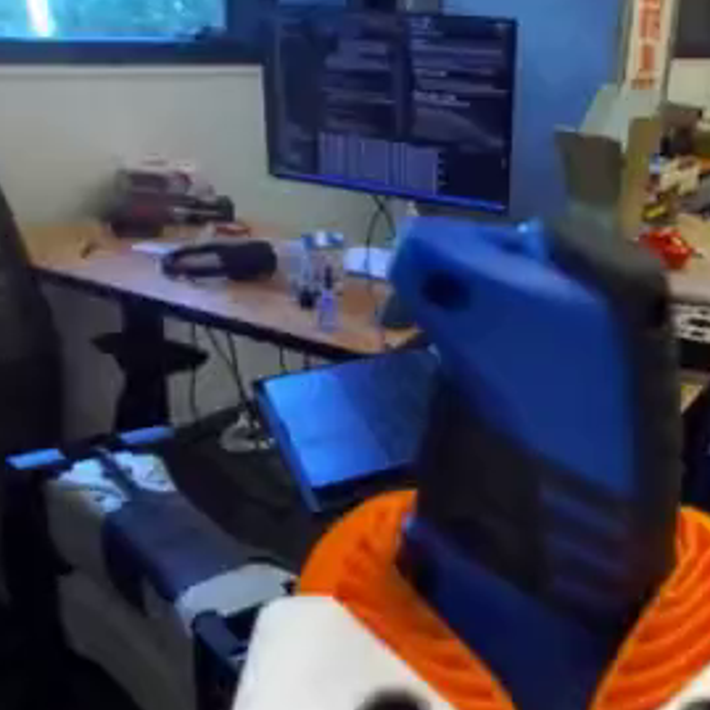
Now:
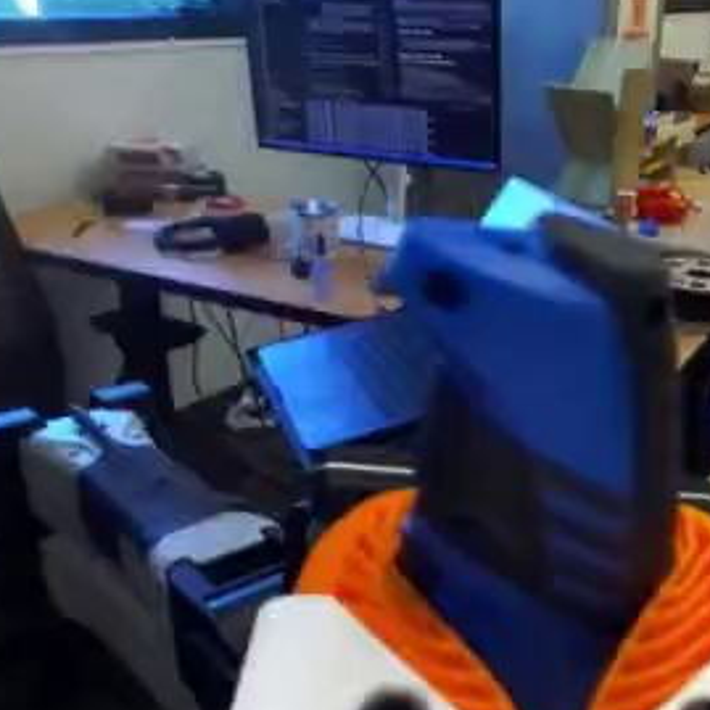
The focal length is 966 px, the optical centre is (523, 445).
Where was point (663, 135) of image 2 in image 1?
[668, 181]
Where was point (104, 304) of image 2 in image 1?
[107, 325]
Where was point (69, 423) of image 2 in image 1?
[95, 466]
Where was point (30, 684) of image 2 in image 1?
[13, 702]
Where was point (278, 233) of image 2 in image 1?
[285, 263]
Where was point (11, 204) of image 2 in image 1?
[22, 222]
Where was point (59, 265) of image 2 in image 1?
[65, 284]
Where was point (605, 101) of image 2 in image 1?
[613, 147]
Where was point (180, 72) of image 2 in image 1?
[194, 98]
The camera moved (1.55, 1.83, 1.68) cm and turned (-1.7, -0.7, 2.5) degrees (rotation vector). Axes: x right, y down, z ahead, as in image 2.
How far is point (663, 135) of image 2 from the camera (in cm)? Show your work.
Same point in image 1: (668, 181)
Lens distortion: small
With the camera's turn undone = (668, 181) rotated by (1.7, 0.7, -2.5) degrees = (669, 143)
Disparity in y = 143 - 135 = 8 px, too small to triangulate
Estimated depth ≈ 271.5 cm
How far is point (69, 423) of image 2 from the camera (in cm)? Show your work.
Same point in image 1: (95, 466)
Lens distortion: small
With the camera's turn undone = (95, 466) rotated by (1.7, 0.7, -2.5) degrees = (110, 456)
Disparity in x = 110 - 69 = 41 px
Pixels from centre = 110 - 523 = -413 px
Depth = (focal length × move right - pixels from centre × move ahead) / disparity = (966 × 1.55 - (-413) × 1.68) / 41 = (1497.3 - (-693.84)) / 41 = 2191.14 / 41 = 53.4 cm
